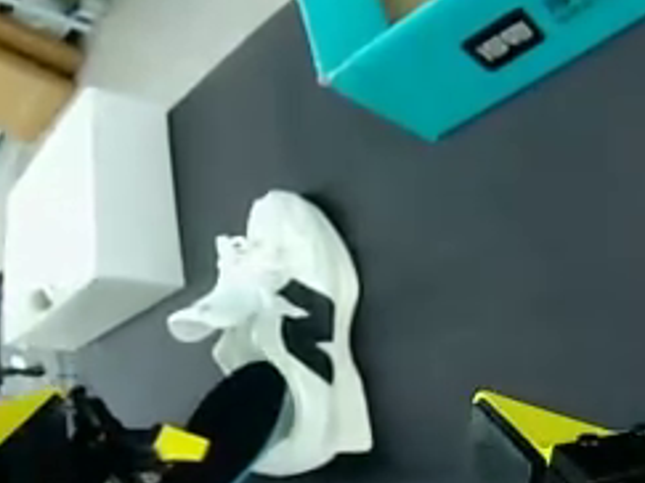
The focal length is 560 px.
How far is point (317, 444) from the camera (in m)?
0.464
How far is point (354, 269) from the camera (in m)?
0.554
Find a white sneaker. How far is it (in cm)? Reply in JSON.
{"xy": [282, 301], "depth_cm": 51.5}
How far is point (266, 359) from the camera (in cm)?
50.0
